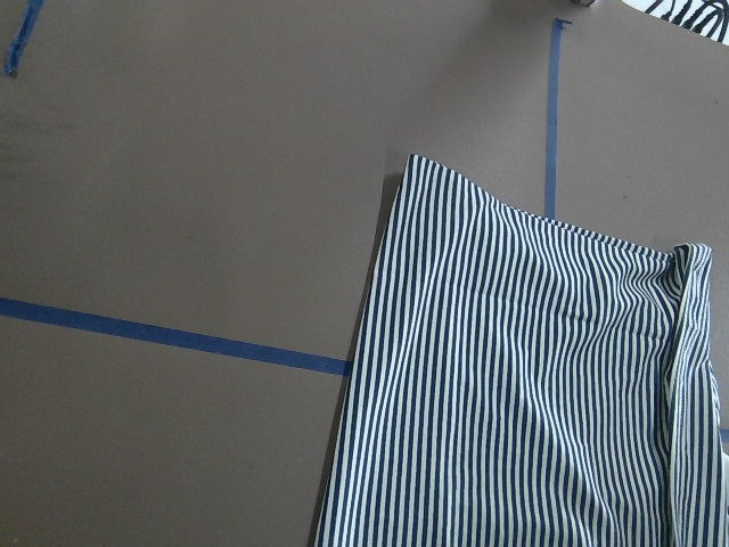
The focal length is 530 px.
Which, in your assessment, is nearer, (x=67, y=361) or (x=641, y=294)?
(x=67, y=361)

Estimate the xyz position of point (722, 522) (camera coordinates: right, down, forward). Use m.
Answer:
(0.256, 0.176, 0.377)

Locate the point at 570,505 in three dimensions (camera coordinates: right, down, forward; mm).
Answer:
(138, 154, 356)

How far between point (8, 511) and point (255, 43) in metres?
0.336

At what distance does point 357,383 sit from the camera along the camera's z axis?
344 millimetres

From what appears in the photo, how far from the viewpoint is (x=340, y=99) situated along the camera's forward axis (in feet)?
1.314

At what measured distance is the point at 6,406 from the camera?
0.289 metres

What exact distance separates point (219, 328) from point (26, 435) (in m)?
0.116

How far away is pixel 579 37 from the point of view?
48.9cm

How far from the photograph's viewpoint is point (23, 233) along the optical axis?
1.032ft

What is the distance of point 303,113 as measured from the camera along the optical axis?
1.275 ft

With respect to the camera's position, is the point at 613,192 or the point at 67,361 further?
the point at 613,192

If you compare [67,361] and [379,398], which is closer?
[67,361]

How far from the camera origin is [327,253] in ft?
1.198

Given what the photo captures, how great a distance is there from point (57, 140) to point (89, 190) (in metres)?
0.039

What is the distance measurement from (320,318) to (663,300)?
27.7cm

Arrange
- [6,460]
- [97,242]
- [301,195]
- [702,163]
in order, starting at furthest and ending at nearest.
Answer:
[702,163] → [301,195] → [97,242] → [6,460]

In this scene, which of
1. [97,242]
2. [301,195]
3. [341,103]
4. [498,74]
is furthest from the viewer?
[498,74]

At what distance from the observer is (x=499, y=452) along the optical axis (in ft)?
1.169

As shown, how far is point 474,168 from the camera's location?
0.420 meters

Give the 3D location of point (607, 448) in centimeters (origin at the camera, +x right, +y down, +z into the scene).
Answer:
(17.4, 12.3, 37.9)

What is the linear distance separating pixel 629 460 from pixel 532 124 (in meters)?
0.273

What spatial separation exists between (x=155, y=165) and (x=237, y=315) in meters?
0.113
